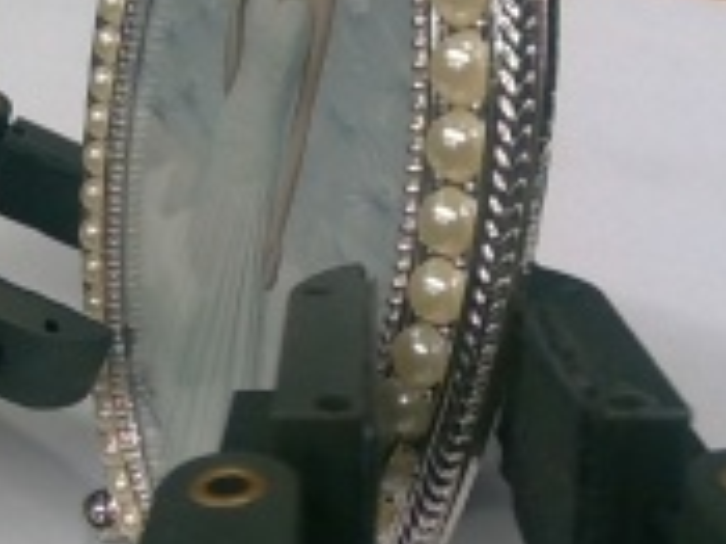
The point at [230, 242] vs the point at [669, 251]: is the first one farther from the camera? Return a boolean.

False

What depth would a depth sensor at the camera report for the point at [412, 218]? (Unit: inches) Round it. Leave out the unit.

4

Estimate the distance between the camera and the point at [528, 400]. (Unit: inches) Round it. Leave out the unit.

4

